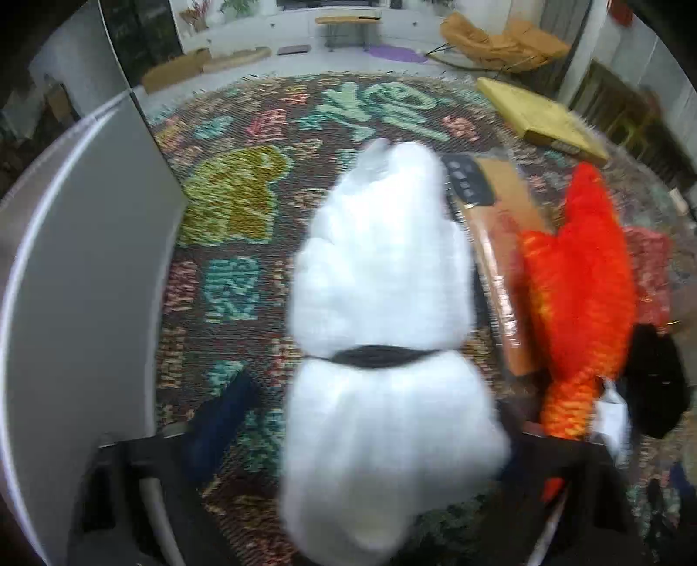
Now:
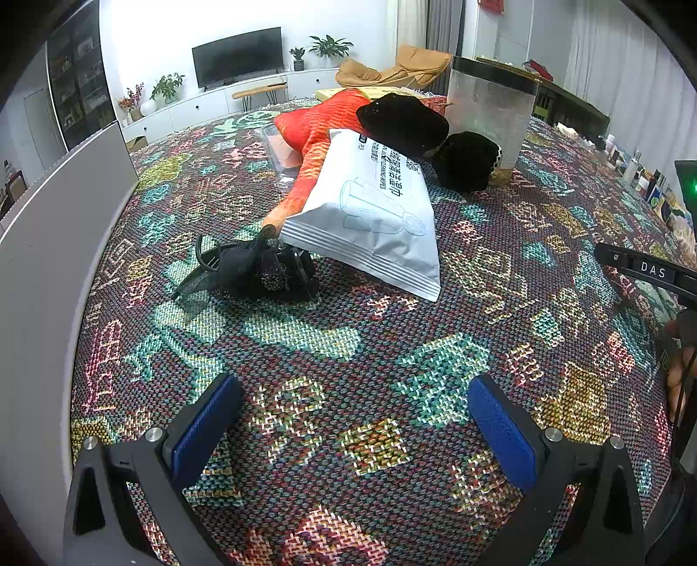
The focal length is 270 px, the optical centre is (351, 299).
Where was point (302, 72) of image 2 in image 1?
[399, 10]
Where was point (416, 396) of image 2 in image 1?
out of view
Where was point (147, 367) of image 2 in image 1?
out of view
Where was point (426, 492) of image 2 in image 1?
out of view
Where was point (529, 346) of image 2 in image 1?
out of view
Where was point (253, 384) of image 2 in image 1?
out of view
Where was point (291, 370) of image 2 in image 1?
out of view
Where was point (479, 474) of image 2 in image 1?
out of view
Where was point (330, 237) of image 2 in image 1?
out of view
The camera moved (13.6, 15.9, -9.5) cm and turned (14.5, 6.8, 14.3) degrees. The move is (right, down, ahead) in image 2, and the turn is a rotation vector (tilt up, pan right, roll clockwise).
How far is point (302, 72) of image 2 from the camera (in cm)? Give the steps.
Match in image 1: (399, 10)
Lens distortion: too large to triangulate
Depth by eye ≈ 183.6 cm
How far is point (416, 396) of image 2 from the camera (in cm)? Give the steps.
Match in image 1: out of view, so can't triangulate
Depth by eye ≈ 10.8 cm
